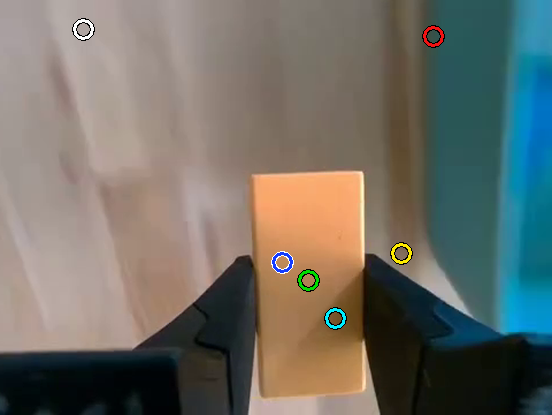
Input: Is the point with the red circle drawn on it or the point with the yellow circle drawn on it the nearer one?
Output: the point with the red circle drawn on it
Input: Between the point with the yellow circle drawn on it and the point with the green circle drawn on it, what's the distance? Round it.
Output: approximately 0.12 meters
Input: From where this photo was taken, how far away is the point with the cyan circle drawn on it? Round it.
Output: approximately 0.09 meters
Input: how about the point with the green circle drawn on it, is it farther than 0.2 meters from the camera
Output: no
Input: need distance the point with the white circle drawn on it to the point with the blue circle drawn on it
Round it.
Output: approximately 0.13 meters
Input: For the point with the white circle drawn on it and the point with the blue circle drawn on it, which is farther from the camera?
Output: the point with the white circle drawn on it
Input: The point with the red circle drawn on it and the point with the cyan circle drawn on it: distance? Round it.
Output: approximately 0.14 meters
